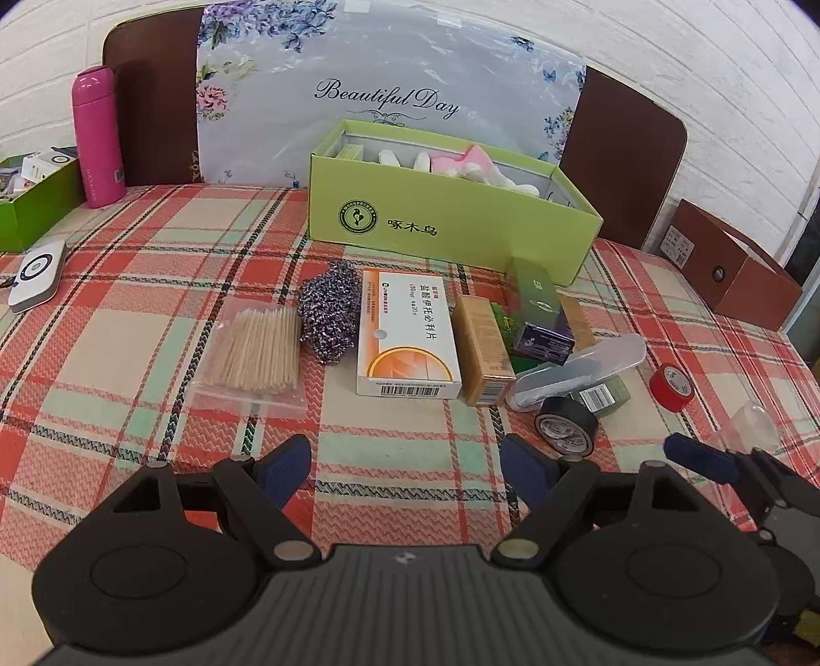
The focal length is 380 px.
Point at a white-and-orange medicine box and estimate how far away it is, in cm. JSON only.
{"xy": [408, 357], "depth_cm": 24.4}
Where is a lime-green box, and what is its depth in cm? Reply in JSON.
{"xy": [365, 204], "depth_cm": 32.3}
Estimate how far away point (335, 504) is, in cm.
18.4
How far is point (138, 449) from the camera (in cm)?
17.6
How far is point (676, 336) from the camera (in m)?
0.372
